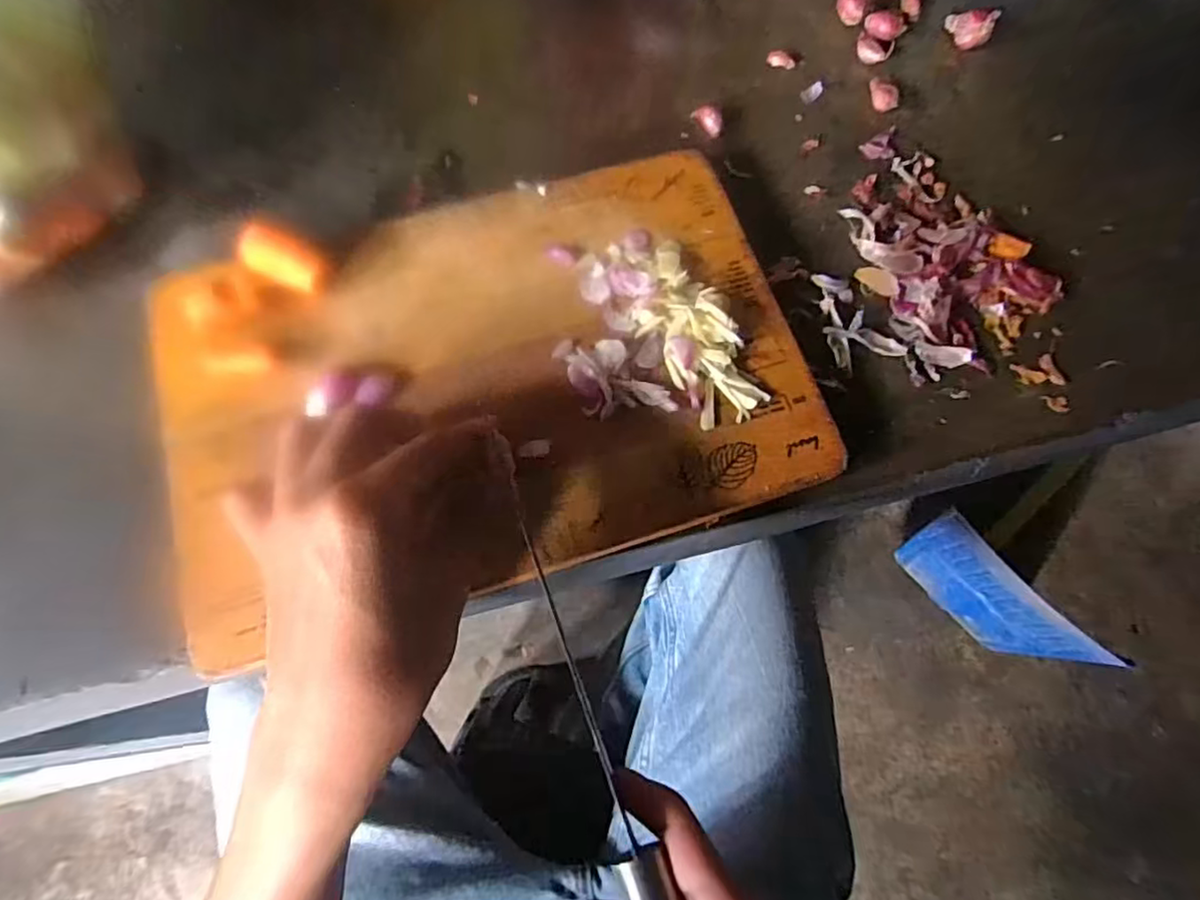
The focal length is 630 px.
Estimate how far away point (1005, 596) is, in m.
0.90
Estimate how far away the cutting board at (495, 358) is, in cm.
29.6
